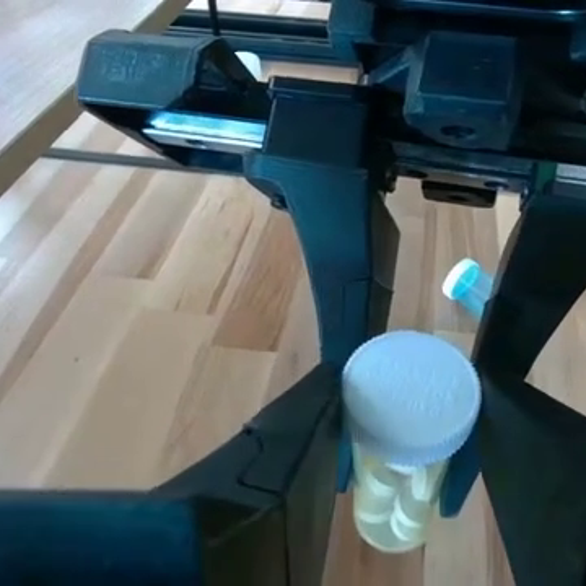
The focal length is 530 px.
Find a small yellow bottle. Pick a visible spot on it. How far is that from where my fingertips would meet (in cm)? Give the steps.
Where the fingertips would meet: pixel (417, 389), depth ≈ 11.0 cm
Small yellow bottle: pixel (409, 375), depth ≈ 9.8 cm
Ahead = object depth − fingertip depth = 9.8 − 11.0 = -1.2 cm
Right of the fingertips ≈ -0.2 cm
Down from the fingertips ≈ -0.5 cm
Total distance = √(ahead² + right² + down²) = √((-1.2)² + (-0.2)² + (-0.5)²) = 1.3 cm
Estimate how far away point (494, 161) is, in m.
0.126
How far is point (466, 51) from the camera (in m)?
0.106
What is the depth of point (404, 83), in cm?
12.2
